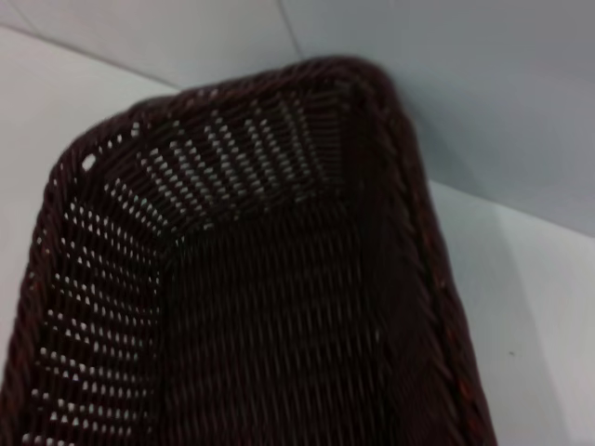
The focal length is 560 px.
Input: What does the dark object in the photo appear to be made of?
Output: It appears to be made of woven wicker or a similar wicker-like material.
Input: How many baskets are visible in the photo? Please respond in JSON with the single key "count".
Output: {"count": 1}
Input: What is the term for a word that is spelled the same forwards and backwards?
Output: Such a word is called a palindrome.
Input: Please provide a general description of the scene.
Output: A dark brown woven basket with rounded corners stands on a white surface and is seen from above. Its interior appears empty, and light shows through the gaps in its weave. Behind it is a plain, pale vertical surface.
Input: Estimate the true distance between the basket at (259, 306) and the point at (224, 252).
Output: 5.9 cm
